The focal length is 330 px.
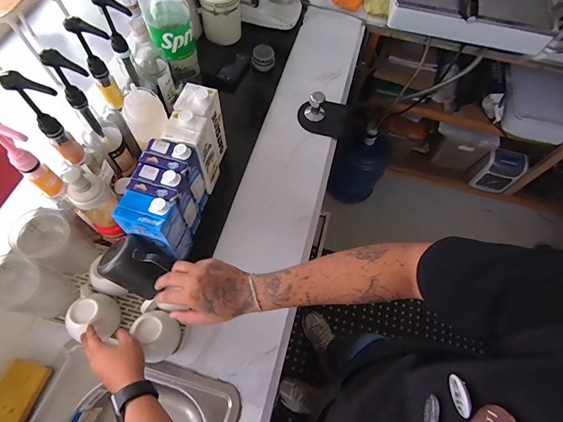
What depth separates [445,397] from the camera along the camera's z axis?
29.0 centimetres

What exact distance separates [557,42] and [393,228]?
1168 millimetres

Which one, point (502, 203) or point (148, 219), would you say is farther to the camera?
point (502, 203)

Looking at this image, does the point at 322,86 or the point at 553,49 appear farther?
the point at 553,49

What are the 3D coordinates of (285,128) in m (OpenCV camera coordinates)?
(0.012, -0.234, 0.923)

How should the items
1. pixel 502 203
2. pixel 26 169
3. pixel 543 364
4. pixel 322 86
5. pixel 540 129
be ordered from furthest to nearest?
pixel 502 203 > pixel 540 129 > pixel 322 86 > pixel 26 169 > pixel 543 364

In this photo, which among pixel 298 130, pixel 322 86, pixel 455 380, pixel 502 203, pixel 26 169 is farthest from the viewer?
pixel 502 203

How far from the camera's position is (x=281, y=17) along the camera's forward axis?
1.06 metres

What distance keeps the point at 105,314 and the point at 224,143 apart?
0.46m

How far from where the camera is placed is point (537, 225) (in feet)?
5.90

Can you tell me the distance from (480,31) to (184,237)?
1090 mm

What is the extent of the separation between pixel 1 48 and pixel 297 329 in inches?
91.44

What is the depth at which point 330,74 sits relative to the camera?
1040mm

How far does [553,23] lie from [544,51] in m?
0.13

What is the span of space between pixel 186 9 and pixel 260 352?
772 mm

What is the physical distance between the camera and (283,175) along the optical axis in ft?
2.85

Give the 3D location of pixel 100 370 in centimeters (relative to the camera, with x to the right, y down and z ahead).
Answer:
(-28.5, 25.1, 51.5)

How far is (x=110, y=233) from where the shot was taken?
0.65 metres

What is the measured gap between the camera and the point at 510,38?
1.05 meters

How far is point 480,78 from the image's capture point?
4.515ft

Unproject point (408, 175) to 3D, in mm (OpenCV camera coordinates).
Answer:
(711, -197, 1833)

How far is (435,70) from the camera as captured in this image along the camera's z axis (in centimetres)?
134.0

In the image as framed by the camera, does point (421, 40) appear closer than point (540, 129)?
Yes
